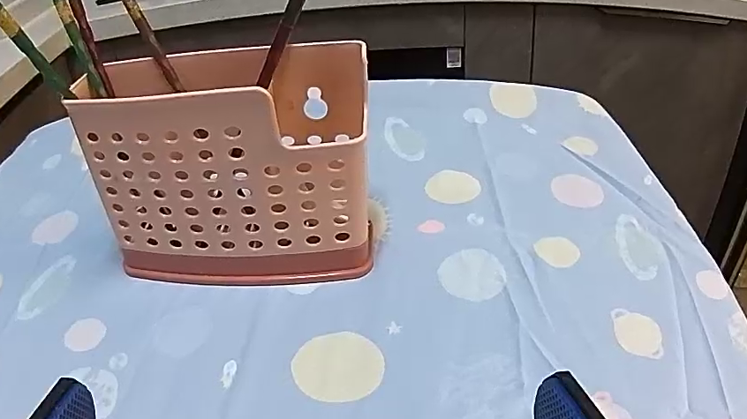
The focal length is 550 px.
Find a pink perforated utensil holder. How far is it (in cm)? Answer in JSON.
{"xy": [222, 182], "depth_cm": 32.8}
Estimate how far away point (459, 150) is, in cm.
48.3
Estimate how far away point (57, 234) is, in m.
0.442
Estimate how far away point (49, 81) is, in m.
0.296
